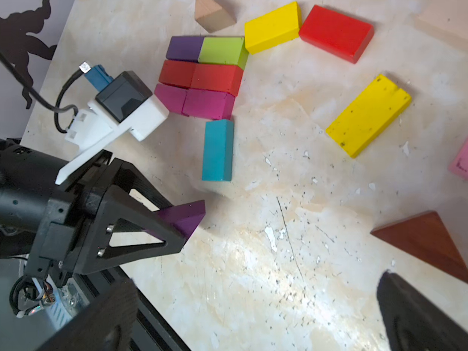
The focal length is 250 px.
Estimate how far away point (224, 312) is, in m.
0.248
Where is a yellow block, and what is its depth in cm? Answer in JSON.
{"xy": [383, 100], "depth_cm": 20.4}
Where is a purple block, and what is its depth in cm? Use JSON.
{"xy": [183, 50], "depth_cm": 33.4}
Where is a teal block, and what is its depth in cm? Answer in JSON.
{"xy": [218, 128], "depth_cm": 27.9}
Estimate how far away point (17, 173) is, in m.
0.187
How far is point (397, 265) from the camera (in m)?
0.190
